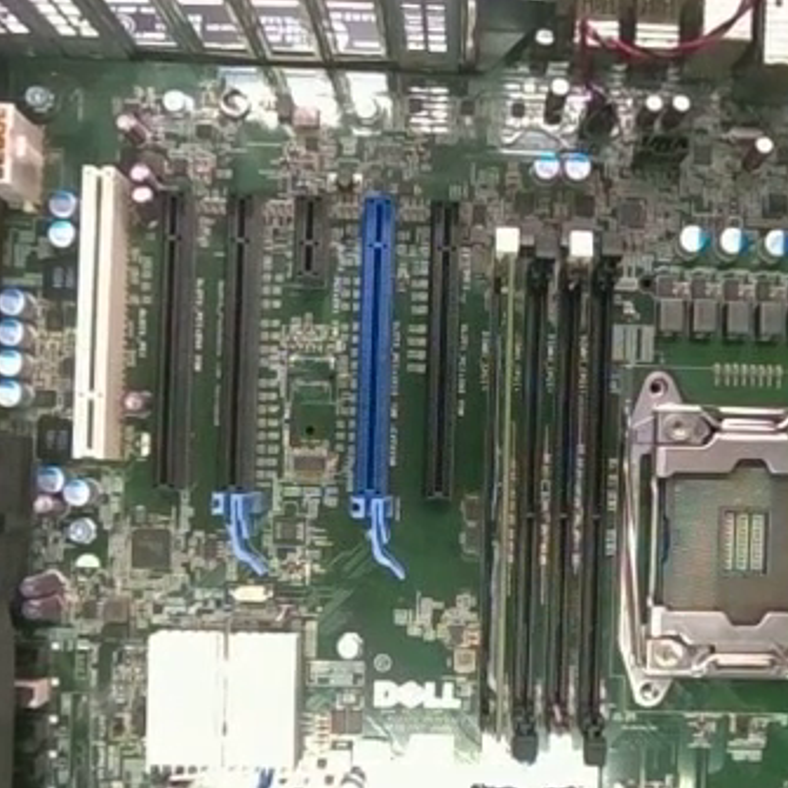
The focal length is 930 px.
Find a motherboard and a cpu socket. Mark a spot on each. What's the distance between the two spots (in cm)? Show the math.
Motherboard: at (513, 426), depth: about 29.2 cm
Cpu socket: at (749, 582), depth: about 29.3 cm
Difference in the image plane: about 8.9 cm
Depth difference = 29.3 - 29.2 = 0.1 cm
Total distance = sqrt(difference in the image plane^2 + depth difference^2) = sqrt(8.9^2 + 0.1^2) = 8.9 cm
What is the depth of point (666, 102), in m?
0.287
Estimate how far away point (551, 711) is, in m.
0.291
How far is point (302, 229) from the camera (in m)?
0.284
